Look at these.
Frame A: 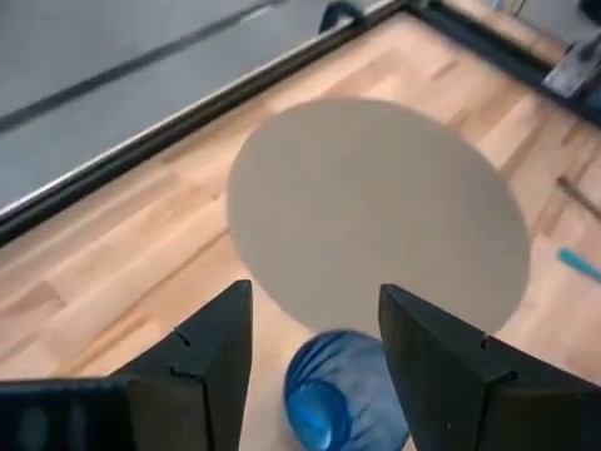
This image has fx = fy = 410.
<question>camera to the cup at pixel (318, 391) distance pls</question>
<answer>35.1 centimeters</answer>
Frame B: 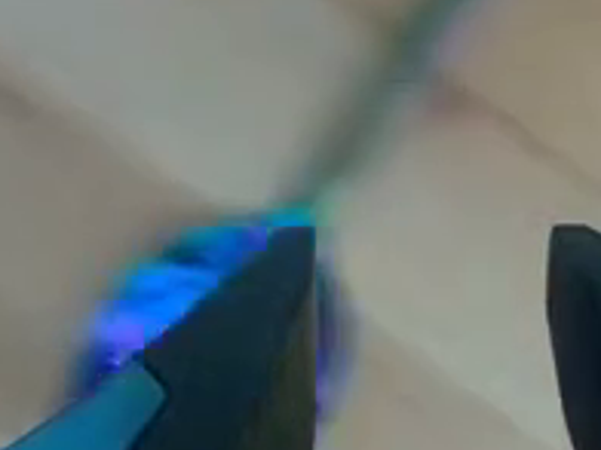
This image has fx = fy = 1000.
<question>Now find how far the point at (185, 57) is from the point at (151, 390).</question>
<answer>10.5 centimeters</answer>
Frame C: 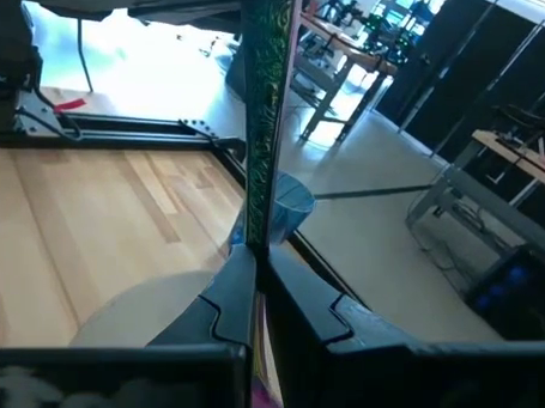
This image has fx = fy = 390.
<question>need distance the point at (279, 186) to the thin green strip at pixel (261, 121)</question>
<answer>42.4 centimeters</answer>
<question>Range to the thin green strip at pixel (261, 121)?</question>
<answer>9.5 centimeters</answer>
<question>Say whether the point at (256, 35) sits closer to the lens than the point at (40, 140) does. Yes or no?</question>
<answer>yes</answer>
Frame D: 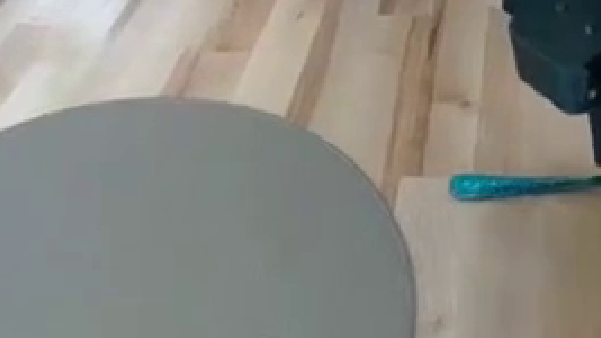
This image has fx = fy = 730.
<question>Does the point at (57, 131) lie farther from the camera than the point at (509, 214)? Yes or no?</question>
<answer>yes</answer>
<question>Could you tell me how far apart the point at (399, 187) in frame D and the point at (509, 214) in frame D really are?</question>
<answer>6.9 centimeters</answer>
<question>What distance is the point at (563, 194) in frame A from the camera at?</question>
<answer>48.8 centimeters</answer>
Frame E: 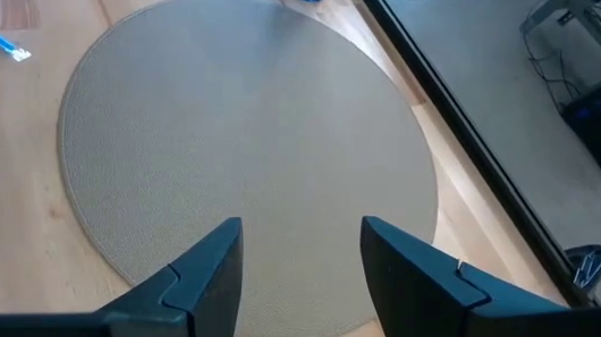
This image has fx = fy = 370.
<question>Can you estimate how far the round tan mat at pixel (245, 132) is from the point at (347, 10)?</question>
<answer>26.9 centimeters</answer>
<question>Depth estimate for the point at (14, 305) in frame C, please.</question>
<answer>32.9 centimeters</answer>
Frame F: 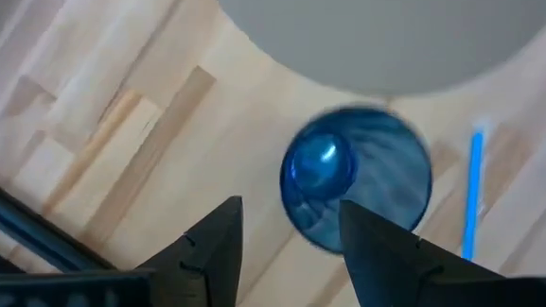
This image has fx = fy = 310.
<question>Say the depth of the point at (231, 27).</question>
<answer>27.8 centimeters</answer>
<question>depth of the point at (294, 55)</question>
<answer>28.1 centimeters</answer>
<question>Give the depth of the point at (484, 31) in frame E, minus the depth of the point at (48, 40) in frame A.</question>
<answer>74.9 centimeters</answer>
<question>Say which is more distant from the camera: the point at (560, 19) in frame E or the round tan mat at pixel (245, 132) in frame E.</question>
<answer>the point at (560, 19) in frame E</answer>
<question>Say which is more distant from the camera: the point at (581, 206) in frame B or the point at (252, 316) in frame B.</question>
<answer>the point at (581, 206) in frame B</answer>
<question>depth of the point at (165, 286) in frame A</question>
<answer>38.7 centimeters</answer>
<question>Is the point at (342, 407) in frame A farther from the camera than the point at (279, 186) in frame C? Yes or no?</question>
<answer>no</answer>
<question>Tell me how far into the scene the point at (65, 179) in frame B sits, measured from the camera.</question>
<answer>18.2 centimeters</answer>
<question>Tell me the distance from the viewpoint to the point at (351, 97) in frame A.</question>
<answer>53.4 centimeters</answer>
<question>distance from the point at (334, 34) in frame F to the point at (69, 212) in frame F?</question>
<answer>29.9 centimeters</answer>
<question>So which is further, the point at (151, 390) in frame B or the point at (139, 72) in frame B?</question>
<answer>the point at (139, 72) in frame B</answer>
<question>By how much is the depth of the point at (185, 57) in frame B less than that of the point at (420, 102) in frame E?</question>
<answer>31.1 centimeters</answer>
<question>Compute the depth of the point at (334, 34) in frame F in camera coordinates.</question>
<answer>28.1 centimeters</answer>
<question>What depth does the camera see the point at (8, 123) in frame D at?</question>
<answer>55.2 centimeters</answer>
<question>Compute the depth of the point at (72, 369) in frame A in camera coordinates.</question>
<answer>34.2 centimeters</answer>
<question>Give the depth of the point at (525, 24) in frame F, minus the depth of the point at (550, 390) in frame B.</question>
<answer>10.1 centimeters</answer>
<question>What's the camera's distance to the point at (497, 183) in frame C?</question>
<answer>274.5 centimeters</answer>
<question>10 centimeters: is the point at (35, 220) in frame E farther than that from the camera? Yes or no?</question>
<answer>yes</answer>
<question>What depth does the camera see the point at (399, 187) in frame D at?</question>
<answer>44.6 centimeters</answer>
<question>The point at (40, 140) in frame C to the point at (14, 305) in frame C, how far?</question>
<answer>26.0 centimeters</answer>
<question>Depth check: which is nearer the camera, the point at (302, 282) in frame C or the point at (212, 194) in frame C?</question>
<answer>the point at (302, 282) in frame C</answer>
